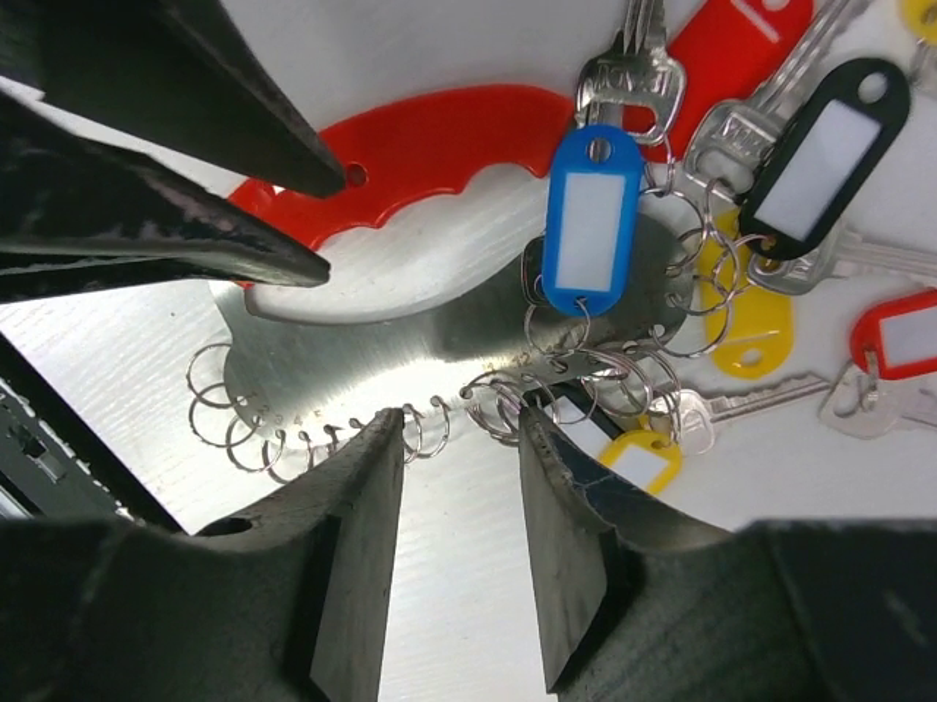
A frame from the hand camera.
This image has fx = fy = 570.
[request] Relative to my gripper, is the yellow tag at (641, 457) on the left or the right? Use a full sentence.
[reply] In this image, the yellow tag at (641, 457) sits on the gripper's right.
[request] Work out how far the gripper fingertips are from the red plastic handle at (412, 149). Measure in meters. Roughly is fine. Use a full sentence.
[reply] The Euclidean distance from the gripper fingertips to the red plastic handle at (412, 149) is 0.07 m.
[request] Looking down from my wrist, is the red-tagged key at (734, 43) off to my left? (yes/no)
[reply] no
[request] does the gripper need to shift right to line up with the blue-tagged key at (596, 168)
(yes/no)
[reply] yes
